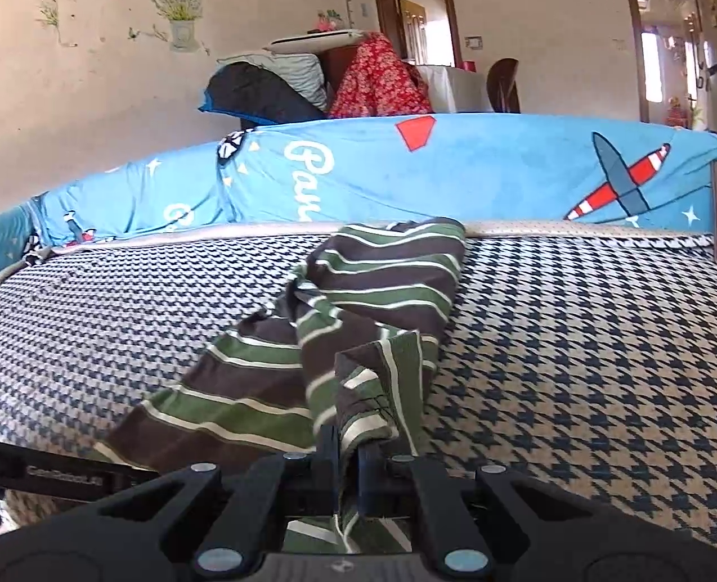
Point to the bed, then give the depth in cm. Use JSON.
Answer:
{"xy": [591, 341], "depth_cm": 30.4}

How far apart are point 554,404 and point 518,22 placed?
164.50 inches

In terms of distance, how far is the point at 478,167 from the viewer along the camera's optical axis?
57.3 centimetres

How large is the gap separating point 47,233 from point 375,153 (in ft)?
3.089

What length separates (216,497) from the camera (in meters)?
0.077

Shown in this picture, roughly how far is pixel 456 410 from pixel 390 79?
145.8 centimetres

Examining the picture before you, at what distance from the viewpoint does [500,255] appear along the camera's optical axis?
482 millimetres

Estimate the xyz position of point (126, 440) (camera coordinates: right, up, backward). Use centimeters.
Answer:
(-16.8, -10.4, -25.6)

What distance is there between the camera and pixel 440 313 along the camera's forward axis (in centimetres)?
35.4

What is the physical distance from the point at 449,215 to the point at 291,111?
1297mm

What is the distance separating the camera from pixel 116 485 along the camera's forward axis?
144 millimetres

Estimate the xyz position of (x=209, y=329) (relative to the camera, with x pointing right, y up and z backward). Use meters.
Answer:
(-0.157, -0.039, -0.424)

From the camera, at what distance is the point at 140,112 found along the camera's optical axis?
1.559 meters

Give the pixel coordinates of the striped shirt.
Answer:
[339, 341]

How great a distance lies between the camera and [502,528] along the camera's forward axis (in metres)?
0.065

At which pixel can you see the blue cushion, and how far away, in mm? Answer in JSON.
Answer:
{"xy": [480, 172], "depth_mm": 573}

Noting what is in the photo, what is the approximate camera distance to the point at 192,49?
1.717 m

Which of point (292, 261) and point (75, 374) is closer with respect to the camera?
point (75, 374)

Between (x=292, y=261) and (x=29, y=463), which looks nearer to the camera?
(x=29, y=463)

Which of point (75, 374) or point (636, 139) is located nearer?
point (75, 374)
